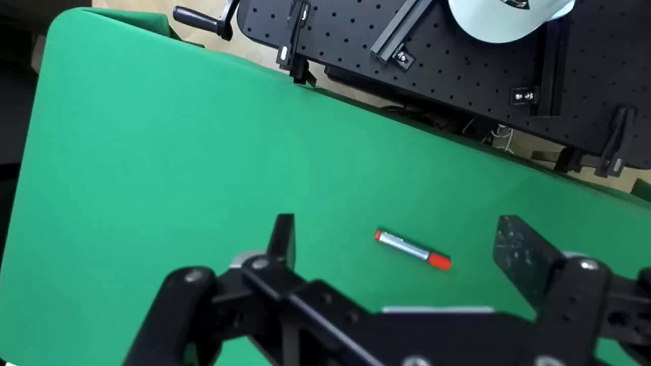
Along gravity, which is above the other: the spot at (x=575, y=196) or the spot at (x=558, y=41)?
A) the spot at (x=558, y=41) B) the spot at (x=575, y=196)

A

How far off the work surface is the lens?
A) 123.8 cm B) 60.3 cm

B

